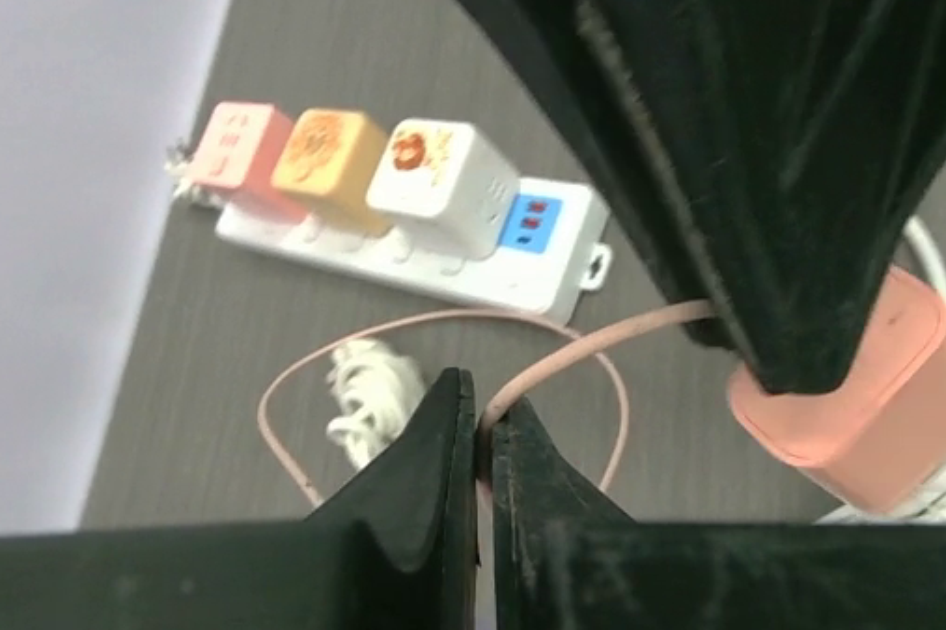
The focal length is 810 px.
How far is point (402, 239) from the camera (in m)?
0.50
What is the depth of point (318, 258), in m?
0.54
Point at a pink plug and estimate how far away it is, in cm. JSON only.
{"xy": [876, 433], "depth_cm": 14.8}
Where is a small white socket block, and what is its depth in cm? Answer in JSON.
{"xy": [443, 187], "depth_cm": 42.0}
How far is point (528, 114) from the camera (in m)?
0.52
